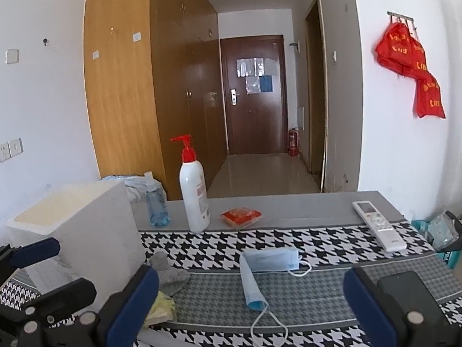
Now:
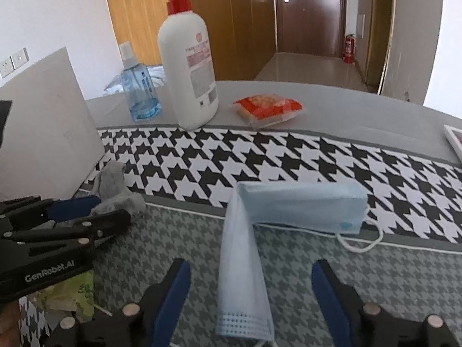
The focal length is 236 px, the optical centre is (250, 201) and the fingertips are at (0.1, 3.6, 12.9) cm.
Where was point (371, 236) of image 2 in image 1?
[305, 269]
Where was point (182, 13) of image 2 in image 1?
[192, 162]
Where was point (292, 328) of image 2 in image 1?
[276, 308]
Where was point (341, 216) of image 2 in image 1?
[288, 261]
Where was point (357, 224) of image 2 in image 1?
[297, 264]
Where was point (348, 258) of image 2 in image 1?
[295, 279]
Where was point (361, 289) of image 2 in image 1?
[304, 289]
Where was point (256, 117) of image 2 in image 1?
[236, 223]
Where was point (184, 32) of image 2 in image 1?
[194, 175]
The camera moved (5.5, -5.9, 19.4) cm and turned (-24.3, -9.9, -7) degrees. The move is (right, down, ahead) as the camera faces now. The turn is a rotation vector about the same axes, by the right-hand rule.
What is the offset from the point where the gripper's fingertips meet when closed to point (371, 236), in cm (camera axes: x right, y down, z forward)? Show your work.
In image 1: (305, 269)
Lens distortion: large, but it mostly cancels out here
Corrected for the turn = (305, 269) rotated by (24.3, 9.9, 7) degrees = (345, 177)
Parallax in y = 177 - 236 = -59 px
Pixels from centre = 177 - 201 = -24 px
Depth = (focal length · move down - pixels from centre · move ahead) / parallax = (236 · (-5.9) - (-24) · 19.4) / (-59) = (-1392.4 - (-465.6)) / (-59) = -926.8 / (-59) = 15.7 cm
Right of the camera ≈ 8.9 cm
Down from the camera ≈ 2.6 cm
Offset = (right, down, depth) - fingertips = (8.9, 2.6, 15.7) - (0.1, 3.6, 12.9) = (8.8, -1.0, 2.8) cm
Between the fingers? no
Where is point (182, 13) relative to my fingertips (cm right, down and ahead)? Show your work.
In image 1: (192, 162)
Lens distortion: too large to triangulate
Depth ≈ 18.3 cm
Right of the camera ≈ -7.3 cm
Down from the camera ≈ -20.0 cm
Offset = (right, down, depth) - fingertips = (-7.3, -20.0, 18.3) - (0.1, 3.6, 12.9) = (-7.4, -23.6, 5.4) cm
Between the fingers? no
